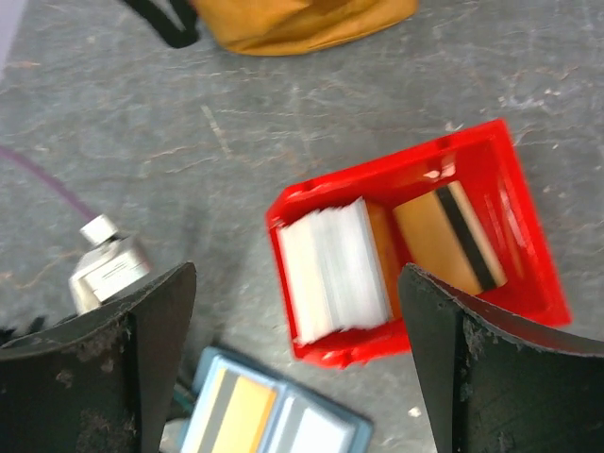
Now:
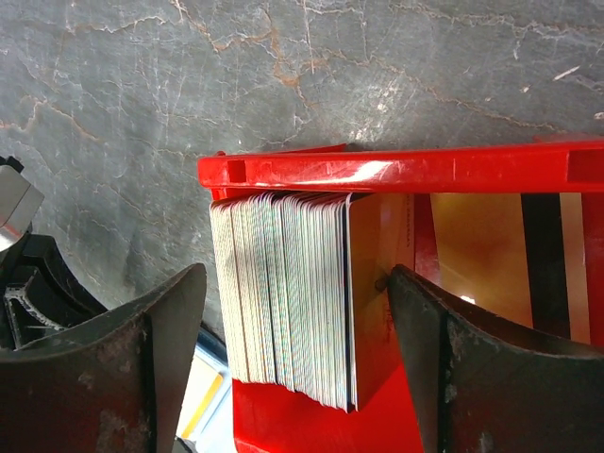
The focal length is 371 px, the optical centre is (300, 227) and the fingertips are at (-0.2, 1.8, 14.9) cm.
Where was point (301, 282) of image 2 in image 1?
[344, 255]
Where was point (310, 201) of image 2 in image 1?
[339, 206]
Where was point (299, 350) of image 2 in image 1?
[349, 297]
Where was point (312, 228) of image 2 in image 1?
[344, 221]
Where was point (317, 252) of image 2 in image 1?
[349, 233]
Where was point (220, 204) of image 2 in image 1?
[285, 225]
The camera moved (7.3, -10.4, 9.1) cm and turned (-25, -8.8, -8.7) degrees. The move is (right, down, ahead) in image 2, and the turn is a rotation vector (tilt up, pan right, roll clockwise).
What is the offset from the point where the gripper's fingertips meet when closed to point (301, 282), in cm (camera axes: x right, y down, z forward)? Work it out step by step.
In image 1: (344, 255)
Lens distortion: small
With the camera's turn undone = (344, 255) rotated by (25, 8.8, 8.7) degrees = (417, 97)
Shift in y = 97 − 282 = -185 px
Pixels from centre = 97 − 227 = -130 px
Depth = (focal length × move down − pixels from centre × move ahead) ÷ shift = (371 × (-10.4) − (-130) × 9.1) ÷ (-185) = (-3858.4 − (-1183)) ÷ (-185) = -2675.4 ÷ (-185) = 14.5 cm
Right of the camera = (x − centre x) × depth ÷ focal length = (301 − 300) × 14.5 ÷ 371 = 0.0 cm
Down from the camera = (y − centre y) × depth ÷ focal length = (282 − 227) × 14.5 ÷ 371 = 2.1 cm
Offset = (right, down, depth) − fingertips = (0.0, 2.1, 14.5) − (-0.2, 1.8, 14.9) = (0.2, 0.3, -0.4) cm
Between the fingers? yes
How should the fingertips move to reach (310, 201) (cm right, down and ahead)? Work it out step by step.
In image 1: (339, 206)
Lens distortion: small
With the camera's turn undone = (339, 206) rotated by (25, 8.8, 8.7) degrees = (425, 37)
Shift in y = 37 − 201 = -164 px
Pixels from centre = 37 − 227 = -190 px
Depth = (focal length × move down − pixels from centre × move ahead) ÷ shift = (371 × (-10.4) − (-190) × 9.1) ÷ (-164) = (-3858.4 − (-1729)) ÷ (-164) = -2129.4 ÷ (-164) = 13.0 cm
Right of the camera = (x − centre x) × depth ÷ focal length = (310 − 300) × 13.0 ÷ 371 = 0.4 cm
Down from the camera = (y − centre y) × depth ÷ focal length = (201 − 227) × 13.0 ÷ 371 = -0.9 cm
Offset = (right, down, depth) − fingertips = (0.4, -0.9, 13.0) − (-0.2, 1.8, 14.9) = (0.6, -2.7, -1.9) cm
Between the fingers? no
